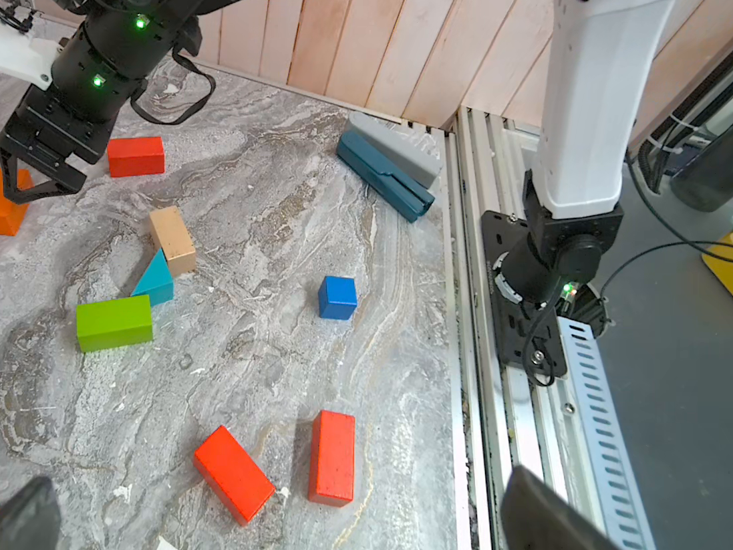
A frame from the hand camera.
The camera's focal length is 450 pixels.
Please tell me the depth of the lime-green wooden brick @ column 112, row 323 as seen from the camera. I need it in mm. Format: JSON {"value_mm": 344}
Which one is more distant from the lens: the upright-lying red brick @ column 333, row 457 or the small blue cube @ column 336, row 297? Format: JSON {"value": "small blue cube"}
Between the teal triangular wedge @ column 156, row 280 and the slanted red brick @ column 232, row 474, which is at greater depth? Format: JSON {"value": "teal triangular wedge"}
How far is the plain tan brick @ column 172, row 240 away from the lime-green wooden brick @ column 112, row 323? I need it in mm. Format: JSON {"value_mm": 96}
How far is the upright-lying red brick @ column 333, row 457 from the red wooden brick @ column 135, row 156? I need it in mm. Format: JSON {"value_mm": 345}
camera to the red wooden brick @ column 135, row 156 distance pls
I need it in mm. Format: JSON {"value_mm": 443}
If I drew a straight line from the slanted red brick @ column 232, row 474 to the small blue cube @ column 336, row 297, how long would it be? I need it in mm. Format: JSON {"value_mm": 173}
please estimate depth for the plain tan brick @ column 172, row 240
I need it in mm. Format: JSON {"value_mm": 407}
